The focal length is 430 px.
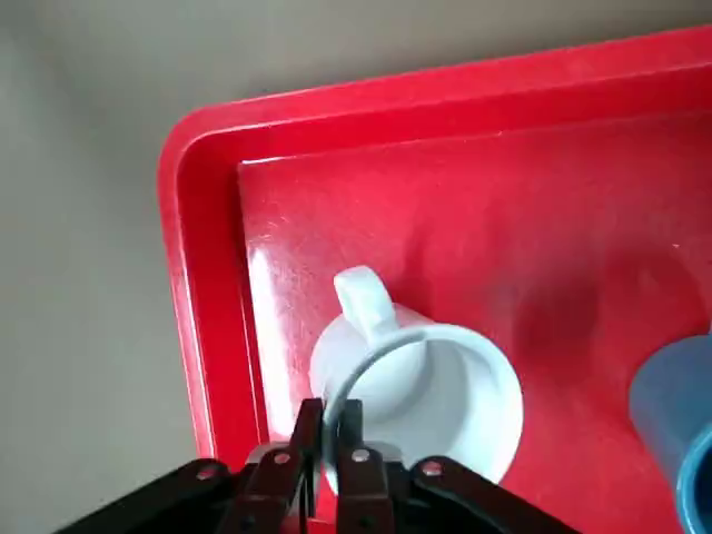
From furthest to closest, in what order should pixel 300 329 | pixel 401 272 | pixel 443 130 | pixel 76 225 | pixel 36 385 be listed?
1. pixel 36 385
2. pixel 76 225
3. pixel 300 329
4. pixel 401 272
5. pixel 443 130

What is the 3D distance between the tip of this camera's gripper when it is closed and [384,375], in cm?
4.7

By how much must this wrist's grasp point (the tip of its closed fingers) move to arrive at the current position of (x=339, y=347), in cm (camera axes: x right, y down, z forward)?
(0.2, -2.5, 0.8)

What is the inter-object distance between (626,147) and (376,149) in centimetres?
11.1

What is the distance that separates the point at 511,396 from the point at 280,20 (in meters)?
0.206

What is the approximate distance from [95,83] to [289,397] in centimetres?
21.9

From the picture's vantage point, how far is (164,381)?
278 millimetres

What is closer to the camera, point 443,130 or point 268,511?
point 268,511

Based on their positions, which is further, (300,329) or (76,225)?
(76,225)

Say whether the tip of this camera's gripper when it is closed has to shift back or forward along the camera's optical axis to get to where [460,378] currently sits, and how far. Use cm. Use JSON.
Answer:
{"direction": "forward", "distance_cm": 2.3}

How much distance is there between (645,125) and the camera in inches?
7.15

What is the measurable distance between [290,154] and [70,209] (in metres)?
0.160

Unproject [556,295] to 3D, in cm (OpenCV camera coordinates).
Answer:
(9.4, 1.3, 20.3)

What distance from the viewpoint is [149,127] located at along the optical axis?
24.9cm

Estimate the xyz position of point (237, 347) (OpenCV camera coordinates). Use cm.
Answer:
(-6.8, 4.5, 24.6)

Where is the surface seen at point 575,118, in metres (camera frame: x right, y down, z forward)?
(0.095, -0.065, 0.185)

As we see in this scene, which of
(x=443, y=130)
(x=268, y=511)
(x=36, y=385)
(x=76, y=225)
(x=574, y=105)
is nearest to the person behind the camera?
(x=268, y=511)

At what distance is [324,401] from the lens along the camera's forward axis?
0.144m

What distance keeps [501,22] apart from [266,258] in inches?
6.42

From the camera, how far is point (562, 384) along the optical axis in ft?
0.687

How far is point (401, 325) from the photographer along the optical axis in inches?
5.73

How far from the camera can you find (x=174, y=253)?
0.220 meters

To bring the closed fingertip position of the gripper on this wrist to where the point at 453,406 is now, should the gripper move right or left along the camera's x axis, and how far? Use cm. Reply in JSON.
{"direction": "right", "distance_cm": 4.8}

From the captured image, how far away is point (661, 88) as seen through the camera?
164 millimetres

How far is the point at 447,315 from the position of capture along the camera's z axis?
0.219m

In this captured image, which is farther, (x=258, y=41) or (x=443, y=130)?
(x=258, y=41)
